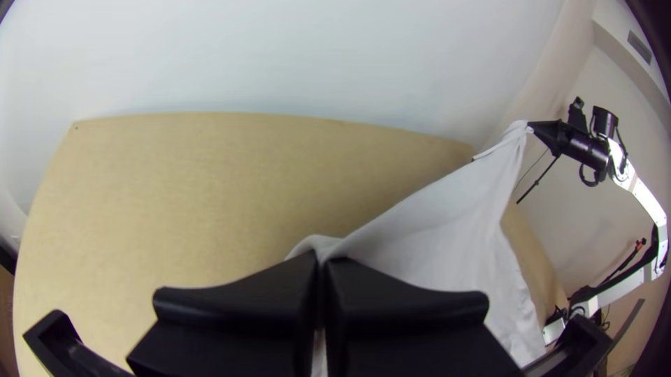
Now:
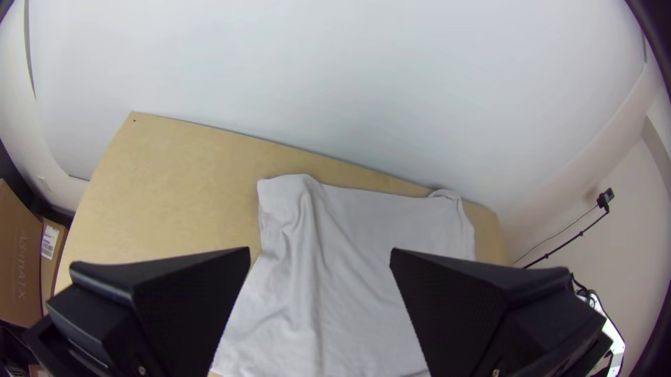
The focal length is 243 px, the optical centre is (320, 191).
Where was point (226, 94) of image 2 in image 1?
[155, 73]
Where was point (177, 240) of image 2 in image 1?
[119, 218]
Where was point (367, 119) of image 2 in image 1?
[300, 62]
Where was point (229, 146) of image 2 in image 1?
[167, 123]
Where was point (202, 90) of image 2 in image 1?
[133, 76]
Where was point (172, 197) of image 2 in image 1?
[112, 179]
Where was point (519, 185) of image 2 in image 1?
[485, 110]
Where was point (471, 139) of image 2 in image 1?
[417, 63]
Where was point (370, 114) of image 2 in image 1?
[302, 56]
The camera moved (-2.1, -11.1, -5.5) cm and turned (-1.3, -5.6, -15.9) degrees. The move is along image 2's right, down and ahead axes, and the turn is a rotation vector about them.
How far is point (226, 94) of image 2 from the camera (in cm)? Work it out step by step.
Match in image 1: (155, 73)
Lens distortion: too large to triangulate
Depth ≈ 39.9 cm
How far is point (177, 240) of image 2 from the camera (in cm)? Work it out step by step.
Match in image 1: (119, 218)
Lens distortion: too large to triangulate
Depth ≈ 30.6 cm
